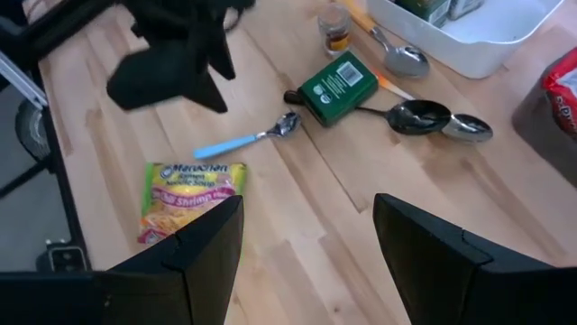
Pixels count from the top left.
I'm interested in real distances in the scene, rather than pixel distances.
- How far is pixel (489, 207) from pixel (504, 51)? Reply in plain English.
- Straight line: 15.6 centimeters.
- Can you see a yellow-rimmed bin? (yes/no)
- No
- Is pixel (80, 245) located more distant from the camera compared to pixel (481, 97)? (yes/no)
- Yes
